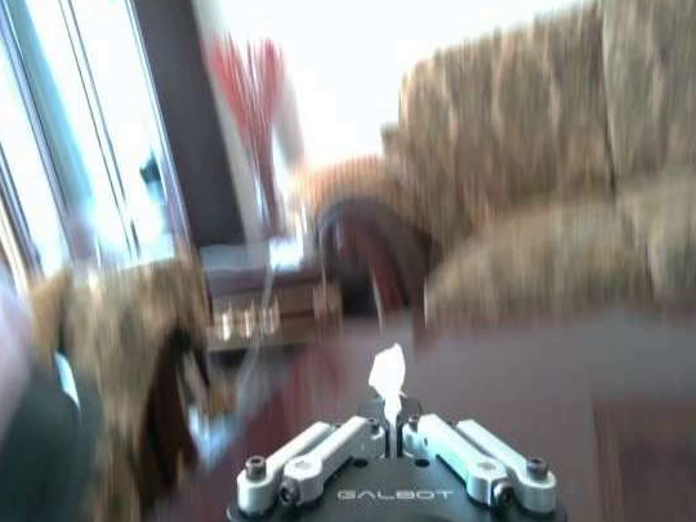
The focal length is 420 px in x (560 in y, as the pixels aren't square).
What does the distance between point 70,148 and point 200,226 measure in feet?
3.073

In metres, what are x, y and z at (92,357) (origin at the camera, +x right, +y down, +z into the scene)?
(-0.562, 0.160, 0.929)

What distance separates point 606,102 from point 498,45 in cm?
39.6

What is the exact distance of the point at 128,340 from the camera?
92.3cm

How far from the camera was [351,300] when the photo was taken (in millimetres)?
1262

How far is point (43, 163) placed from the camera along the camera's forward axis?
259.6cm

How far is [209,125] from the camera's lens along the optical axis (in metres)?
2.403

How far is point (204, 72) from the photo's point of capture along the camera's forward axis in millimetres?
2406

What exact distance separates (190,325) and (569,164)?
1.291 meters

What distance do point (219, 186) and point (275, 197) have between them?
410 mm

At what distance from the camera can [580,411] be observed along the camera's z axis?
44.3 centimetres

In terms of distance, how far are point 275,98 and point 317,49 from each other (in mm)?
296

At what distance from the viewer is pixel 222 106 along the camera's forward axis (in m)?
2.467

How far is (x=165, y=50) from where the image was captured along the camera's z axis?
218.2 cm

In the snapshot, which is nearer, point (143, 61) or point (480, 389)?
point (480, 389)

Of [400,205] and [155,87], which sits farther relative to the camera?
[155,87]

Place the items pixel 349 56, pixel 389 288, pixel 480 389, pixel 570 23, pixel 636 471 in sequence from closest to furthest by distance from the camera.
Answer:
pixel 636 471
pixel 480 389
pixel 389 288
pixel 570 23
pixel 349 56

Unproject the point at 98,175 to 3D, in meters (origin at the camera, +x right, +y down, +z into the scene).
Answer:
(-1.420, -0.363, 2.423)

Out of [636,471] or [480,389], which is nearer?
[636,471]

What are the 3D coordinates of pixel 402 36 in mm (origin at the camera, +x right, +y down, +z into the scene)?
(254, -780, 1953)

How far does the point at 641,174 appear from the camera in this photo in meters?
1.351

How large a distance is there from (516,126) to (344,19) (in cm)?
97.2

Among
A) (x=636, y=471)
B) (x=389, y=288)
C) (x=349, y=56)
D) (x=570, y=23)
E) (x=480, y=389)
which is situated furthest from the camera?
(x=349, y=56)
